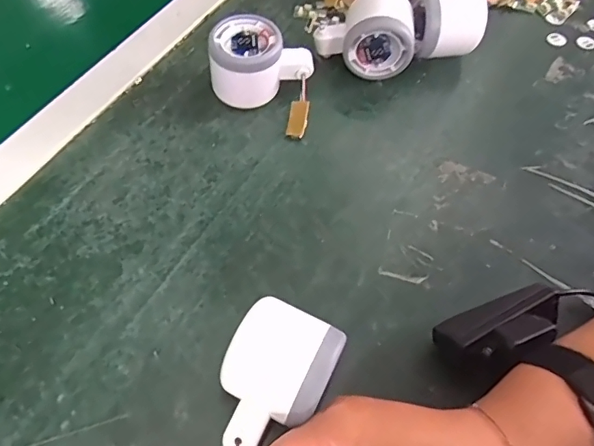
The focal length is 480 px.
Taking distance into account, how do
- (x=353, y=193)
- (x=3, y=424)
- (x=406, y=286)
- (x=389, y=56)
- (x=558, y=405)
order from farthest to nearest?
1. (x=389, y=56)
2. (x=353, y=193)
3. (x=406, y=286)
4. (x=3, y=424)
5. (x=558, y=405)

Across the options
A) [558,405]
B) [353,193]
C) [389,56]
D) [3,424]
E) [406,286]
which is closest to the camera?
[558,405]

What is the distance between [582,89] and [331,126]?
0.749ft

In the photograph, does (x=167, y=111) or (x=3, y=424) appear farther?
(x=167, y=111)

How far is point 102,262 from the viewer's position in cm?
32.5

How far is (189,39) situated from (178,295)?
256mm

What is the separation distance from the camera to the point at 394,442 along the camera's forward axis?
0.219 m

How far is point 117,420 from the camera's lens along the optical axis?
0.904 ft

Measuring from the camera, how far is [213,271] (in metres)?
0.329

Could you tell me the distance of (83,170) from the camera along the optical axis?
0.359 meters

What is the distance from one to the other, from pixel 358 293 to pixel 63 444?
0.202 m

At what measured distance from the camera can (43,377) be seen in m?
0.282

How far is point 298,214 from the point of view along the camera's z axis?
0.356 metres

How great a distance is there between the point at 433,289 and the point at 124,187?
237 mm

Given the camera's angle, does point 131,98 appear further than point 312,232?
Yes

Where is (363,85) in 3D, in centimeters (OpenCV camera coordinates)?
(5.9, -12.4, 43.3)

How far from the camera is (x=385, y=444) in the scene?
8.61 inches

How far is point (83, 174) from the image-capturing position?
1.174 ft

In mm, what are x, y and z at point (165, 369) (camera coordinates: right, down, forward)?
(-82, 91, 292)

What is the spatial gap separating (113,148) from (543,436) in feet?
1.103

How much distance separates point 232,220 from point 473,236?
0.176m

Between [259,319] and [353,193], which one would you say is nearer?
[259,319]

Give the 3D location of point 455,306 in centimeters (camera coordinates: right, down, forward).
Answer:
(10.6, 5.6, 32.8)
